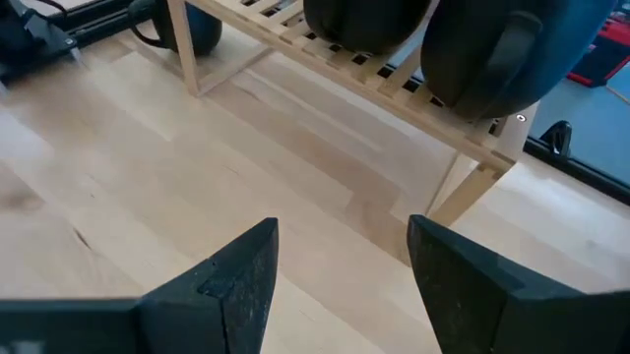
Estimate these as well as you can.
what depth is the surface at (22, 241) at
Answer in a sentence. The camera is separated from the surface at (22, 241) by 32.1 centimeters.
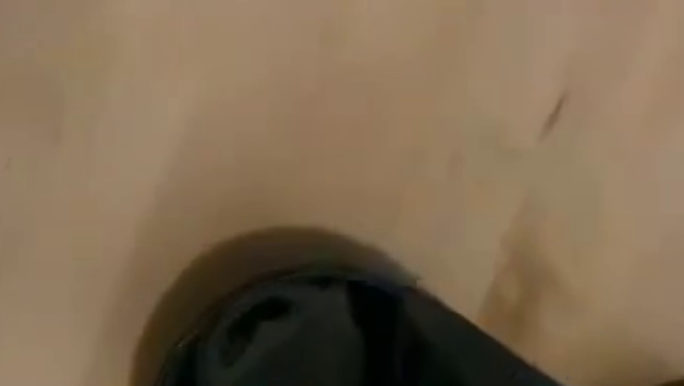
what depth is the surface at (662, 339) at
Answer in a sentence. The camera is separated from the surface at (662, 339) by 30.7 centimeters.
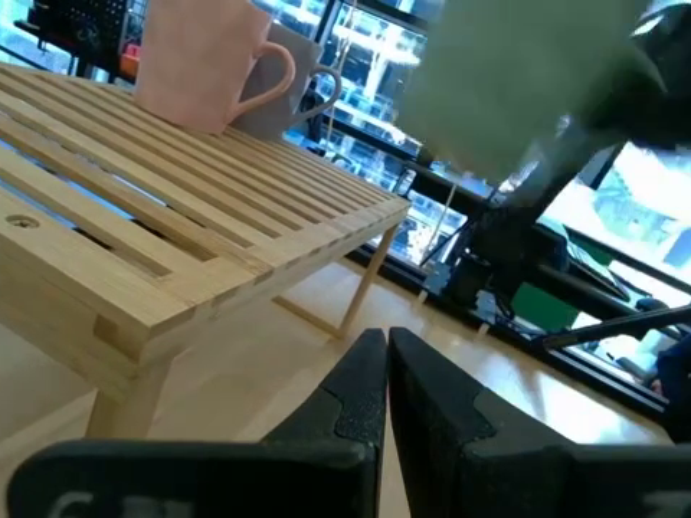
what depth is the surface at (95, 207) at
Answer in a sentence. The camera is separated from the surface at (95, 207) by 15.9 centimeters.
